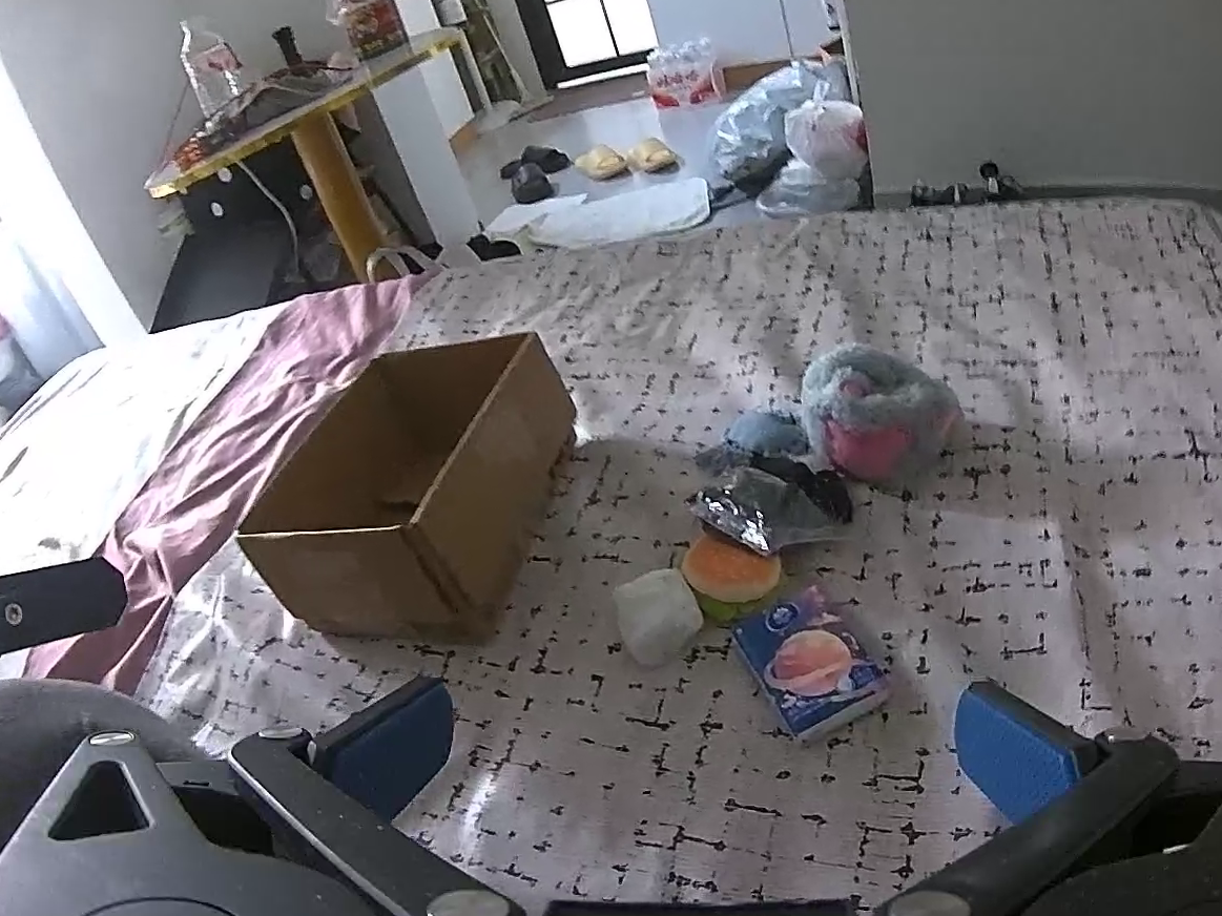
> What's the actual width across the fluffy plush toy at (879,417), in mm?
The span of the fluffy plush toy at (879,417) from edge to edge is 91 mm.
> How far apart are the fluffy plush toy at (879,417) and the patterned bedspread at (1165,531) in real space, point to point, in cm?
The segment joining the fluffy plush toy at (879,417) and the patterned bedspread at (1165,531) has a length of 17.6 cm.
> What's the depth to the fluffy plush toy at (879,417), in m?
The depth of the fluffy plush toy at (879,417) is 0.426 m.
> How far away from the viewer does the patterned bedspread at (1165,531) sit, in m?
Seen from the camera, the patterned bedspread at (1165,531) lies at a depth of 0.380 m.
